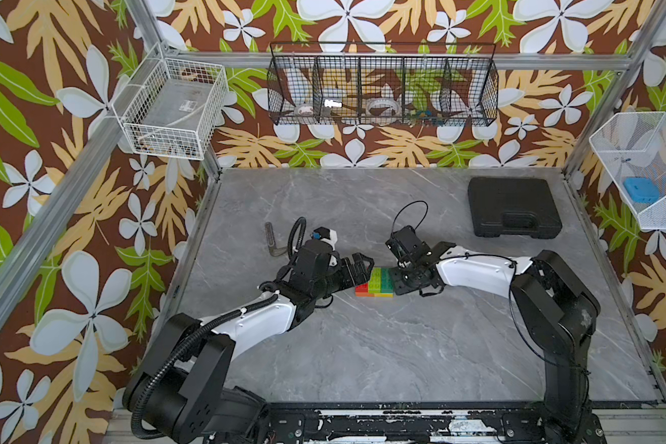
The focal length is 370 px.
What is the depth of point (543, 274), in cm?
57.1
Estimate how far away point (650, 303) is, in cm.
90.5
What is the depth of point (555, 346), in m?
0.519
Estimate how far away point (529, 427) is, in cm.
76.1
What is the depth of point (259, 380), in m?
0.824
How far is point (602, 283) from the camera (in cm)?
98.4
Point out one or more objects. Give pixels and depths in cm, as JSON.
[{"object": "black mounting rail", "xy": [499, 427], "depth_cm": 77.3}, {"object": "black plastic tool case", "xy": [498, 210], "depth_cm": 106.8}, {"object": "blue object in basket", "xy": [642, 190], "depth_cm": 81.8}]
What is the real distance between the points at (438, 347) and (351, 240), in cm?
37.1
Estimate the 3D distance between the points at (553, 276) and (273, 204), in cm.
83.1
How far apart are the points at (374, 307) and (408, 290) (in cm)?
11.7
